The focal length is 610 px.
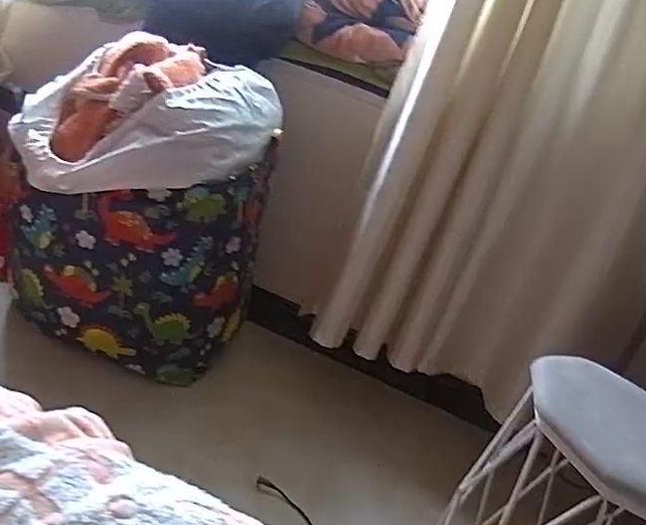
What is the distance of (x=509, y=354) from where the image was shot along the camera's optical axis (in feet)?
4.257

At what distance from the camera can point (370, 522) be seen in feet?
3.362

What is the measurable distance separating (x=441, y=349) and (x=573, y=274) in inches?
13.33

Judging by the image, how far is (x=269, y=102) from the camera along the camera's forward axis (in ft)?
3.697

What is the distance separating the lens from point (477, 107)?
1118 millimetres

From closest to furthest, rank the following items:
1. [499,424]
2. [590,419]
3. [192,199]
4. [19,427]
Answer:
[19,427], [590,419], [192,199], [499,424]

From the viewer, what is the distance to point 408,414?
4.536 ft

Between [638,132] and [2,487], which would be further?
[638,132]

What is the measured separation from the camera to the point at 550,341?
121.5 centimetres

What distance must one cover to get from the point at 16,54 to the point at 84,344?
0.887m

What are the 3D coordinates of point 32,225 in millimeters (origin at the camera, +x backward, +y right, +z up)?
(-1059, -538, 87)

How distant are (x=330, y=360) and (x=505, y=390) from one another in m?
0.425

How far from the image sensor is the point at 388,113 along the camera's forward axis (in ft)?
3.879

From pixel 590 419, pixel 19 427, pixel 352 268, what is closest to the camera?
pixel 19 427

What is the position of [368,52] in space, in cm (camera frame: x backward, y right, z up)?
(-127.3, 10.1, 45.8)

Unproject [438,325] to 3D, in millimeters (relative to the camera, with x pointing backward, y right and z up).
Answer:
(-1288, 247, -130)

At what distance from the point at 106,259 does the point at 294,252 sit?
483 mm

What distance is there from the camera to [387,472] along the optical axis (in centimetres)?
116.9

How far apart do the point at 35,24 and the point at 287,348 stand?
108.5 centimetres

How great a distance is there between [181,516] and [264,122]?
895 millimetres

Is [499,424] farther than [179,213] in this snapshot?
Yes

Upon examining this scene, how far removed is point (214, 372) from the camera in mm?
1264
